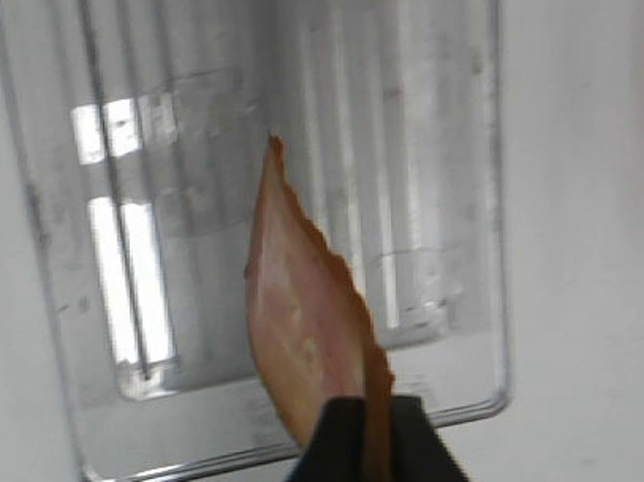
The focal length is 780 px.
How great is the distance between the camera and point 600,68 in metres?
0.274

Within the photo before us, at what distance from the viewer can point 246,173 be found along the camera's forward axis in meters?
0.266

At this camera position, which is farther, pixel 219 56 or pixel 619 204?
pixel 619 204

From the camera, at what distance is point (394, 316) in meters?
0.285

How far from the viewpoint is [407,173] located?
0.273m

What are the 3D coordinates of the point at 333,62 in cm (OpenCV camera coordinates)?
(0.4, -6.0, 26.1)

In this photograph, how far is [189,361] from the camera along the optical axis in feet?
0.912

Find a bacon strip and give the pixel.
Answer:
[307, 313]

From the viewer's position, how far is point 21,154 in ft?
0.836

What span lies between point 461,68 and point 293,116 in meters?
0.060

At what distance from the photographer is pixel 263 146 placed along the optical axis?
0.869 feet

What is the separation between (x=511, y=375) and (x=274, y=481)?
99 millimetres

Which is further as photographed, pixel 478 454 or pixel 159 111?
pixel 478 454

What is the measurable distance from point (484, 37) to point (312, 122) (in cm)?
6.6

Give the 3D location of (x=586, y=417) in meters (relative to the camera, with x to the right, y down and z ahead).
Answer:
(0.105, 0.071, 0.307)

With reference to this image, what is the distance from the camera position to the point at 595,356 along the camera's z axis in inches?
11.84

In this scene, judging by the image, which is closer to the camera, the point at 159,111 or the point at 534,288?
the point at 159,111

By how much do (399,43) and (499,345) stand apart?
118mm
